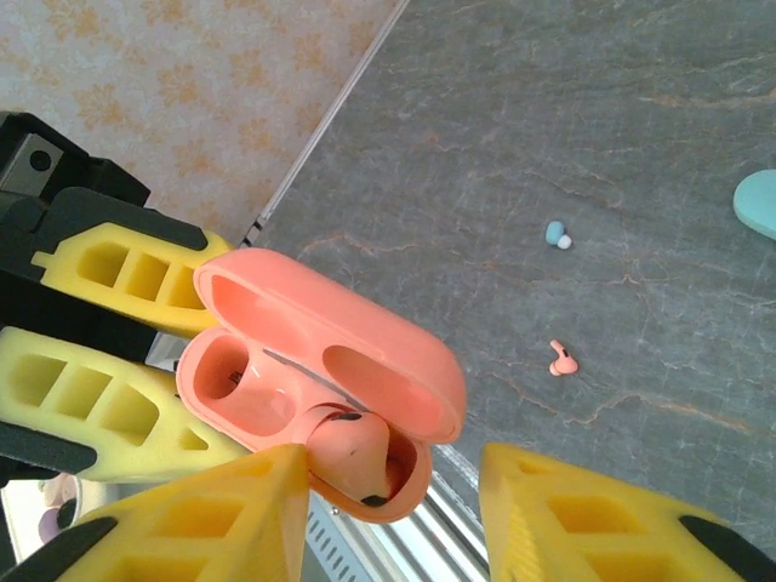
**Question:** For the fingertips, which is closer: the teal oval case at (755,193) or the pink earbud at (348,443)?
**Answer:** the pink earbud

